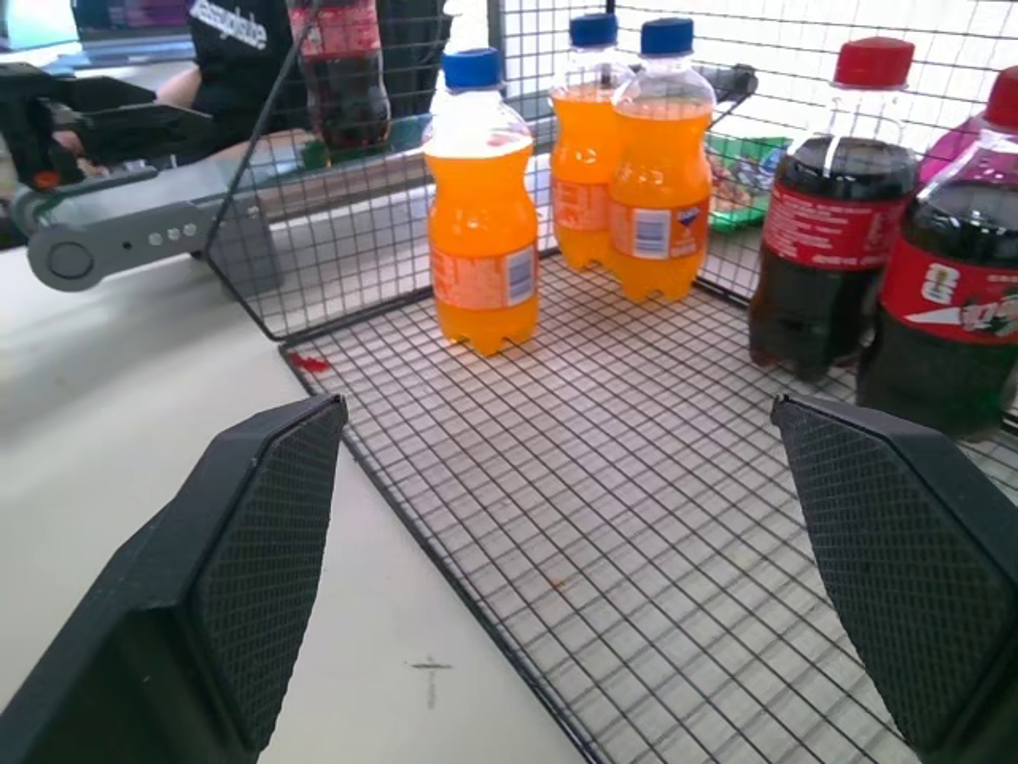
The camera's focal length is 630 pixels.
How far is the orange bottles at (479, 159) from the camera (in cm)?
33.3
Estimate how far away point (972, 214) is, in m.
0.231
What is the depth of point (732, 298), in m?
0.412
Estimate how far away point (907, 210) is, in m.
0.251
